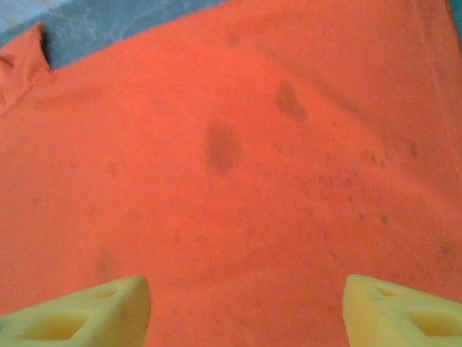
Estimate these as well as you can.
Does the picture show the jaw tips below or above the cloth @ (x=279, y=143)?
below

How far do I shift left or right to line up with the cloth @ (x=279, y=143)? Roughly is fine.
right: 1 in

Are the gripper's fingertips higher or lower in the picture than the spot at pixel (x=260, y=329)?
higher

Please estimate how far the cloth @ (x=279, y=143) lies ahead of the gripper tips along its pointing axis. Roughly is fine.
6 in

